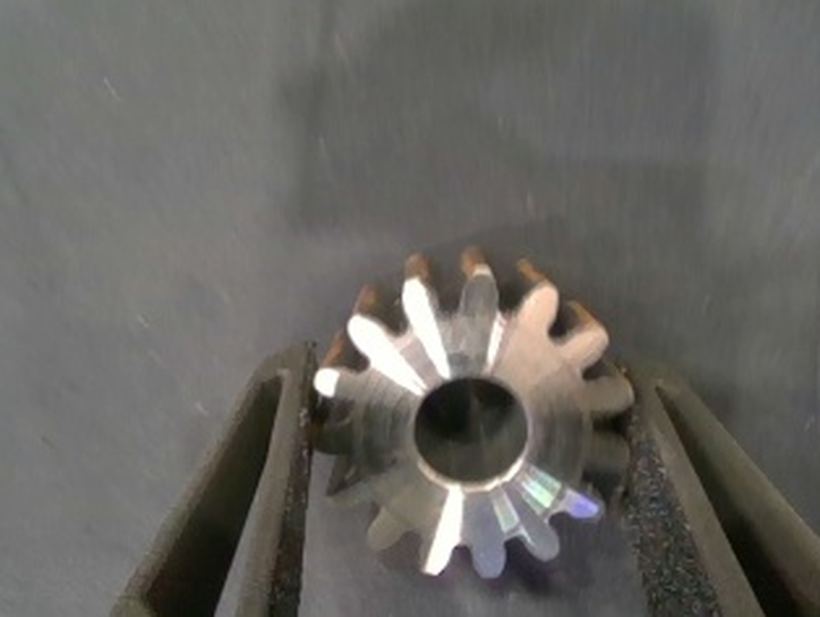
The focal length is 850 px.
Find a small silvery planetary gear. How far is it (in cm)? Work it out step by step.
Position in the image: (463, 409)
Edges: (416, 533), (539, 275)
Size in the image = sqrt((539 - 416)^2 + (533 - 275)^2) = 286 px
Real size: about 4.0 cm
Distance = focal length * real size / size in the image = 850 * 4.0 / 286 = 11.9 cm
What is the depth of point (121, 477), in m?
0.14
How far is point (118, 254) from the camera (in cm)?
13.2
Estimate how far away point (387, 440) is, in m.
0.12
